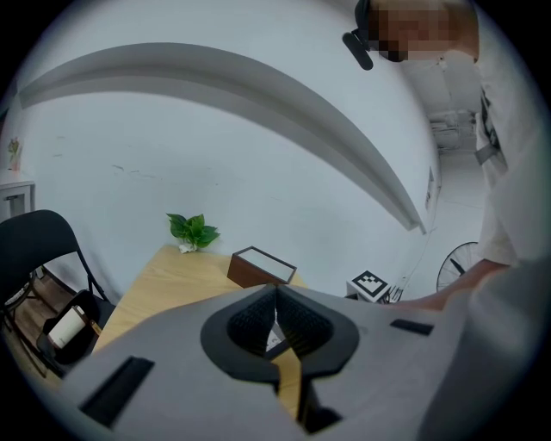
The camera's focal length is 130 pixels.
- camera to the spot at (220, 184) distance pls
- about 20.0 in
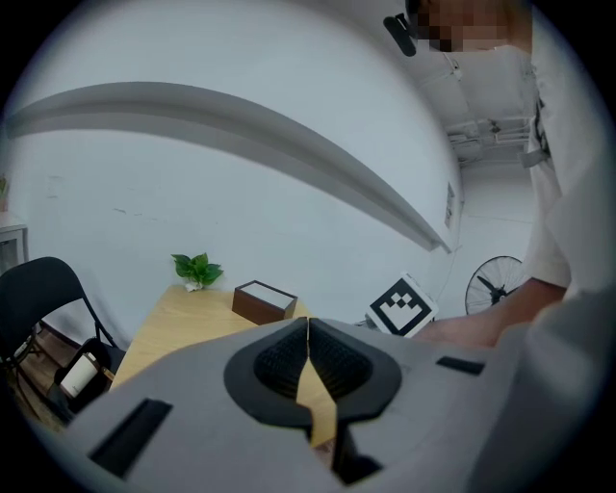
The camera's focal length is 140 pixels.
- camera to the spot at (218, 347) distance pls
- about 2.4 in
